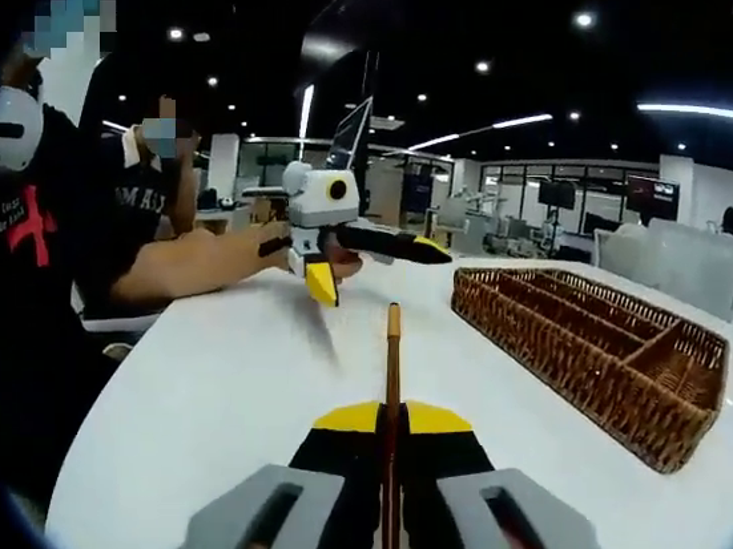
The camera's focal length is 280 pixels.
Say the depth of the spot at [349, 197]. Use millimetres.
265 mm
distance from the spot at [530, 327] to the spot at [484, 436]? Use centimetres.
12.2 cm
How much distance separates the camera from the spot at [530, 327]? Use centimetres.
22.0 cm
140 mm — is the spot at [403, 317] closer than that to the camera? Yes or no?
no
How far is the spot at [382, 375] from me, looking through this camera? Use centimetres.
18.5 cm
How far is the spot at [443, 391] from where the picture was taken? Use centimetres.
18.1 cm
